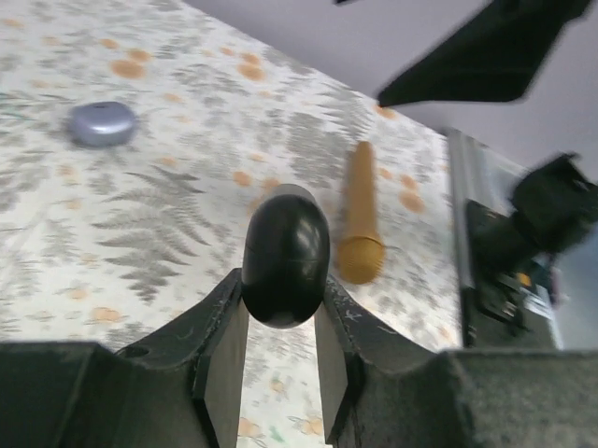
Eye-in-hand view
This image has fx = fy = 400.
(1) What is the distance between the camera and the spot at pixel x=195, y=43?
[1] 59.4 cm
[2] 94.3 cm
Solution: 1
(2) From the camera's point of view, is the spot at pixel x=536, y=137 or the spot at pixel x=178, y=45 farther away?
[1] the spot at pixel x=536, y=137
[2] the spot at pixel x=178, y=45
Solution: 1
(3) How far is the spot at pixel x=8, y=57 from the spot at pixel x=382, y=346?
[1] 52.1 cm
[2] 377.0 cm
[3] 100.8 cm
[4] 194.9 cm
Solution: 1
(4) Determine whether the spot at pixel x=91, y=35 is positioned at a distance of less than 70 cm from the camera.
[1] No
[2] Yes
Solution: 2
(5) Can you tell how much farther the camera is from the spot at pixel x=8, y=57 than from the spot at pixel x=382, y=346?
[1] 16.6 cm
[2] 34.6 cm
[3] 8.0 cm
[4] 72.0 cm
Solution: 2
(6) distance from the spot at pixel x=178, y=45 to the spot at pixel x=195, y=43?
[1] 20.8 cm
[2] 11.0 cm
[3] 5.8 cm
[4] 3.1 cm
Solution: 4
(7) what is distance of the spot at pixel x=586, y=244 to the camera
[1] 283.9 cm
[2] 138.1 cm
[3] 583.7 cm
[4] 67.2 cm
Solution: 4
